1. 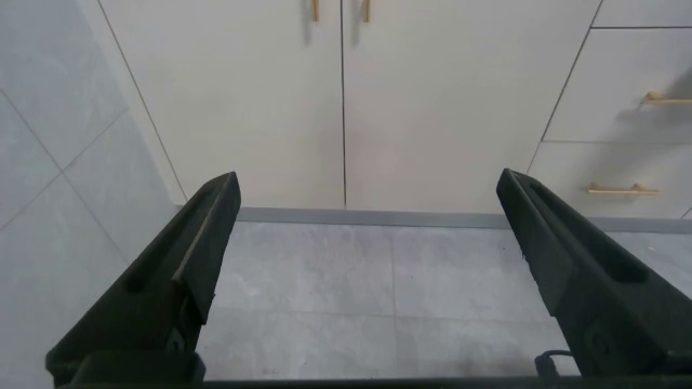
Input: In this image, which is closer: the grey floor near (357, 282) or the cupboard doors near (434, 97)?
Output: The cupboard doors.
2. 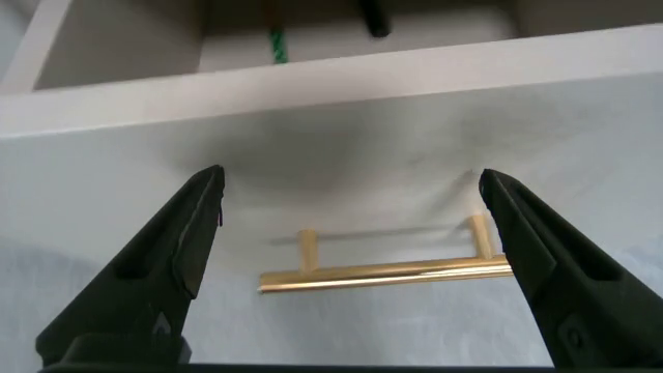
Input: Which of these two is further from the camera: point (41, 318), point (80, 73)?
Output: Point (41, 318).
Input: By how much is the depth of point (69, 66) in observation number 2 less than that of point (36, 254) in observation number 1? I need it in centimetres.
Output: 37.9 centimeters.
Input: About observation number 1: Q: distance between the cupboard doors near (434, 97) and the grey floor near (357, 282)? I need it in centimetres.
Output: About 48.5 centimeters.
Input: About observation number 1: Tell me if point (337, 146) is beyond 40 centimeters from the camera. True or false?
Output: True.
